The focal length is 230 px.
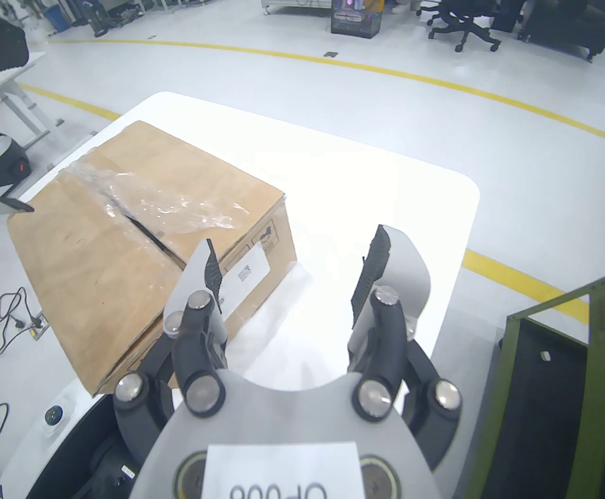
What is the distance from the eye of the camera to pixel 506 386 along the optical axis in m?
0.653

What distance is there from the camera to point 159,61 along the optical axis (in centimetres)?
241.3

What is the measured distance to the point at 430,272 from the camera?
13.85 inches

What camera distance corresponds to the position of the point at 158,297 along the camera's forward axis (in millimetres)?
199

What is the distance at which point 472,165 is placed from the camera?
1.271 meters

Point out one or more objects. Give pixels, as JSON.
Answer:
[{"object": "green-framed rack", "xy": [558, 378]}]

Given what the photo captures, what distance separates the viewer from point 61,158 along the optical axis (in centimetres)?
167.8

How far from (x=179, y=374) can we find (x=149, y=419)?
0.014 metres

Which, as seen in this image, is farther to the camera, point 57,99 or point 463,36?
point 57,99

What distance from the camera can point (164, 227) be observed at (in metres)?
0.241

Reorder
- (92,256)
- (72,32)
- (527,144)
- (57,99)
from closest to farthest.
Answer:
(92,256) < (527,144) < (57,99) < (72,32)

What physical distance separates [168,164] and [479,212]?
1.392 meters

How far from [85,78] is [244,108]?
240.1cm

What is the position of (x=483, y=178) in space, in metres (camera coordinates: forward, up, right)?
(1.215, 0.375, 1.089)

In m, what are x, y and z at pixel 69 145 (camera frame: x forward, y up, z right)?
(1.765, 0.825, -1.855)

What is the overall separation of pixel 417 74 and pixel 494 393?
2.262 m

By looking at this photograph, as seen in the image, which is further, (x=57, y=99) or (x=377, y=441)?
(x=57, y=99)

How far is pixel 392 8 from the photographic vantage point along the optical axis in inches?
102.15
